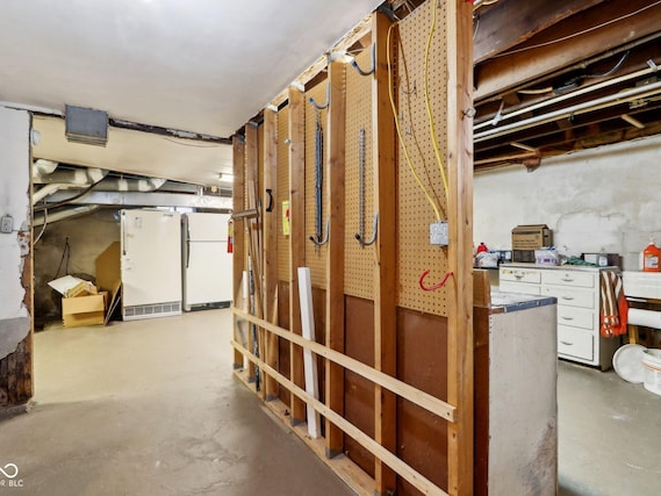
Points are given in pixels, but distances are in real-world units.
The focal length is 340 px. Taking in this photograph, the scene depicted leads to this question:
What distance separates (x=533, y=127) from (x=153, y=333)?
547 cm

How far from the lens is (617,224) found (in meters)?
3.52

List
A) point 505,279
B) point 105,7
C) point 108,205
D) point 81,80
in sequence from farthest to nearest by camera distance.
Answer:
point 108,205
point 505,279
point 81,80
point 105,7

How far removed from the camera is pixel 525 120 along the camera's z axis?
9.48 ft

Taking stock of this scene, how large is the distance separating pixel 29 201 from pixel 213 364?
224cm

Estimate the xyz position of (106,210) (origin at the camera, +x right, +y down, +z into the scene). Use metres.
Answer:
(-4.19, -0.70, 6.45)

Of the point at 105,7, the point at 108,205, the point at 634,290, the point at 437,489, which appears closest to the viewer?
the point at 437,489

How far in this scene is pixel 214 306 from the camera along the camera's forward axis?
672 centimetres

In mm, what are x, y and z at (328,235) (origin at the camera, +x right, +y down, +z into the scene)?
(-11, -77, 2033)

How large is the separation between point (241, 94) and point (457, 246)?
2099 millimetres

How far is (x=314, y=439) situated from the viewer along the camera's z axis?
2220mm

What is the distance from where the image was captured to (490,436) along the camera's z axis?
1.34 meters

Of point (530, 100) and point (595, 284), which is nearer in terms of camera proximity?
point (530, 100)

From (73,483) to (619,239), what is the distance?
5.02 meters

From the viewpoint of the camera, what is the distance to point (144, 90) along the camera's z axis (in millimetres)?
2493

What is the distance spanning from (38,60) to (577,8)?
2.97 metres

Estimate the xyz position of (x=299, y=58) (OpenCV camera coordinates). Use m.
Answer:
(-0.19, -1.16, 2.07)

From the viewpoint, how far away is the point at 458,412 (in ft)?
4.19

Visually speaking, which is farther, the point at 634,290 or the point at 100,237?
the point at 100,237

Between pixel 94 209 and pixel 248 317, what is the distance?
16.4 ft

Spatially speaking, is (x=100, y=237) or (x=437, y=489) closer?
(x=437, y=489)

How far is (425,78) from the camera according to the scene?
1.43 metres

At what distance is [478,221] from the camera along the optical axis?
500 cm
